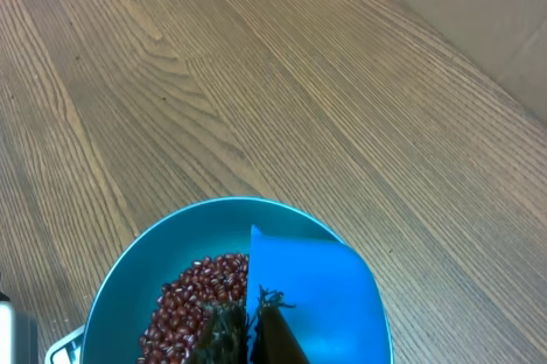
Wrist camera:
Query: Please say if the beans seen at (191, 307) is on the left or right of the tool.
Result: Left
Query: Does the bowl seen at (120, 295) appear on the left or right relative to the tool tip?
Result: Left
Query: Estimate how much forward motion is left before the fingertips come level with the beans seen at (191, 307). In centimeters, please. Round it.
Result: 13 cm
